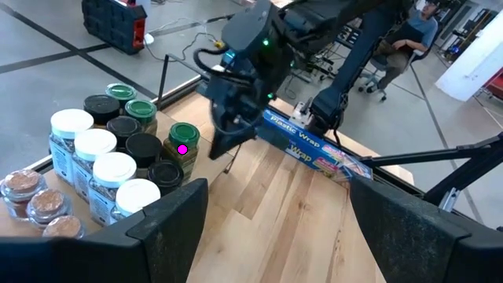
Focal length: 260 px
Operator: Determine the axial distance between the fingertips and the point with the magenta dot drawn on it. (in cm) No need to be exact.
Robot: 24
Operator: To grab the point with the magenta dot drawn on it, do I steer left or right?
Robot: left
